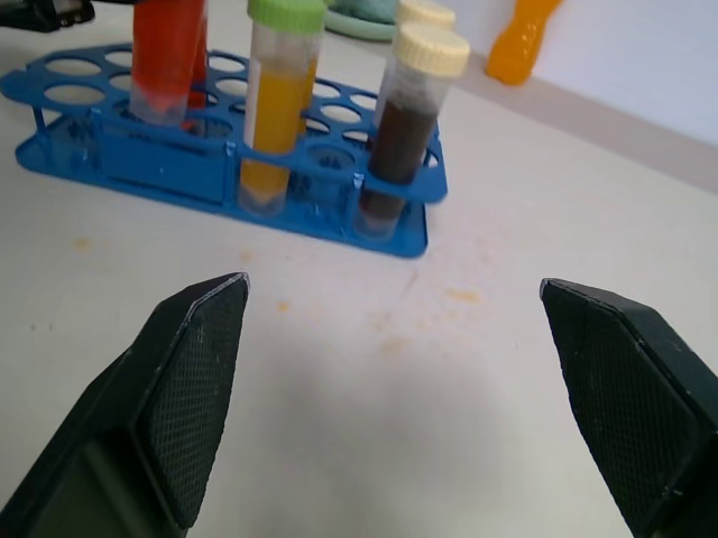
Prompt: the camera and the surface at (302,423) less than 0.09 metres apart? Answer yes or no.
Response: No

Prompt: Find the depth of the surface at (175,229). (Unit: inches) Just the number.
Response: 9.6

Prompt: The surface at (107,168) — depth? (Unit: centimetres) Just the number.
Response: 23.9

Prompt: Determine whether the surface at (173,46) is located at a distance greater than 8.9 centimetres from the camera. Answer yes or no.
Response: Yes

